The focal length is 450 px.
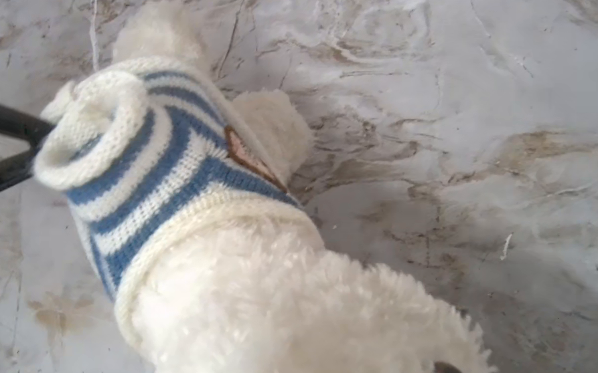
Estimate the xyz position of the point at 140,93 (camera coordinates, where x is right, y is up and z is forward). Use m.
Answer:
(-0.068, 0.037, 0.191)

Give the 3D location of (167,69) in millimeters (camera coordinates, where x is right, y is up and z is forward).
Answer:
(-64, 52, 217)

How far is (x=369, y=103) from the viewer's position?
1.193ft

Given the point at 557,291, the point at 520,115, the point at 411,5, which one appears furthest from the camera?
the point at 411,5

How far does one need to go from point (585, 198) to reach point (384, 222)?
127 mm

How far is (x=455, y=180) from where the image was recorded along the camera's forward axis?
32.5 centimetres

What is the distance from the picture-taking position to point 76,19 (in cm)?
46.5

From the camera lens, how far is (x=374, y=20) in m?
0.398

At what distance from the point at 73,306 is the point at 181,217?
212mm

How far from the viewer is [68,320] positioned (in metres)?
0.324

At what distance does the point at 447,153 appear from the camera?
33.5 cm

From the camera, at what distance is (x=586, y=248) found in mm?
293

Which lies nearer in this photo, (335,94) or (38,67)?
(335,94)

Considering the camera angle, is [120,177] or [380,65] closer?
[120,177]

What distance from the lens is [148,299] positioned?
6.63 inches

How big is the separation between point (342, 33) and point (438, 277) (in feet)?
0.690

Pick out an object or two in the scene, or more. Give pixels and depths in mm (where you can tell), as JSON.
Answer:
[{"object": "striped knit sweater", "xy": [163, 162], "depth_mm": 184}, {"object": "teddy bear", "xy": [294, 333]}, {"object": "badge", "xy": [244, 153], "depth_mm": 208}]

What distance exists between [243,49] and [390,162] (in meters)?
0.168
